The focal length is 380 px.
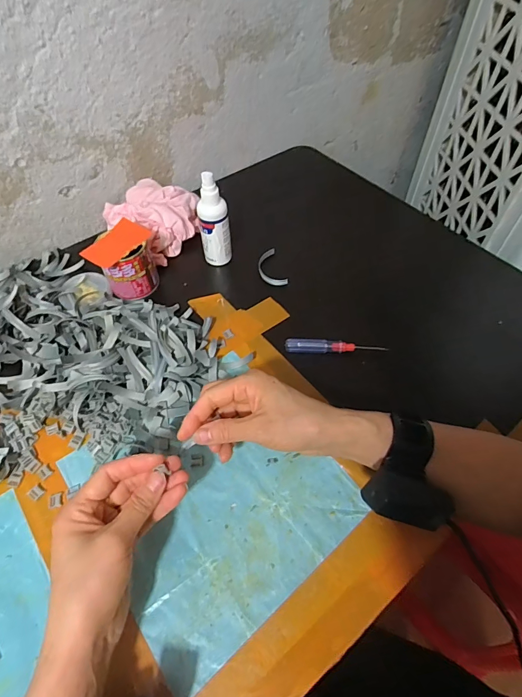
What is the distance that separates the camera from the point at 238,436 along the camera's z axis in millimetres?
322

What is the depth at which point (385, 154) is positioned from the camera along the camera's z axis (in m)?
0.937

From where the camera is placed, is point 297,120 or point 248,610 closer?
point 248,610

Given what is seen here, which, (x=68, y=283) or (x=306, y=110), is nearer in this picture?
(x=68, y=283)

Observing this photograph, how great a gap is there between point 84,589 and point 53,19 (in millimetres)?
548

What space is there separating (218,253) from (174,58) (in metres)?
0.262

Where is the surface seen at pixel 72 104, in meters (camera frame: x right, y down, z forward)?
(-0.234, -0.302, 0.472)

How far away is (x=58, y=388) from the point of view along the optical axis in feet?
1.363

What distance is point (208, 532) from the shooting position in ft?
1.144

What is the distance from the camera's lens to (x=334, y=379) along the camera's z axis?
446 millimetres

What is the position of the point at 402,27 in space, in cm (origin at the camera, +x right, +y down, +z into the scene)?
(26.5, -60.0, 71.3)

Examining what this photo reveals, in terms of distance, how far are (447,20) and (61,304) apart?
3.024 ft

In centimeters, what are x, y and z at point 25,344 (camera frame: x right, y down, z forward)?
(-28.8, -0.5, 46.5)

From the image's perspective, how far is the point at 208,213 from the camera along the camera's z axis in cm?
48.2

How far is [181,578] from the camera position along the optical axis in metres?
0.327

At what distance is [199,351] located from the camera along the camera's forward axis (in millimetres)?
442

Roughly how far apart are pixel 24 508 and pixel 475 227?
0.839 metres

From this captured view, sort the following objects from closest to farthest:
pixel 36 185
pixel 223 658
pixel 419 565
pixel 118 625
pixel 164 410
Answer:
pixel 118 625 < pixel 223 658 < pixel 419 565 < pixel 164 410 < pixel 36 185

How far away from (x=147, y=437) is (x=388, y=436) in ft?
0.785

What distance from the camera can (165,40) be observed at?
0.488 metres

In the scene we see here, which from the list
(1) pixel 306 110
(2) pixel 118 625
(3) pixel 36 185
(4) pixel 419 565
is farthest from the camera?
(1) pixel 306 110

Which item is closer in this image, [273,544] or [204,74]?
[273,544]

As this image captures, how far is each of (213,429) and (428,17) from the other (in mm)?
893
